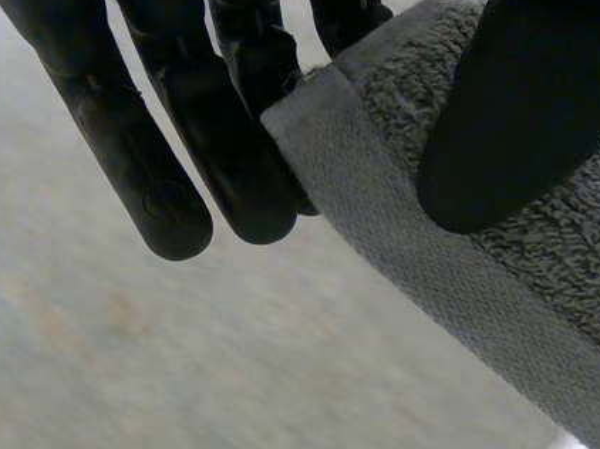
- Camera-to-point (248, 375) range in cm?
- ~54.0 cm
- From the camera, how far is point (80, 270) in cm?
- ~53.9 cm
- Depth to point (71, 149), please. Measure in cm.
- ~56.1 cm
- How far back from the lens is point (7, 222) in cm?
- ~53.9 cm
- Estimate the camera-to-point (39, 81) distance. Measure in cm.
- ~57.1 cm
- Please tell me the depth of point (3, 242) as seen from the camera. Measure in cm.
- ~53.4 cm
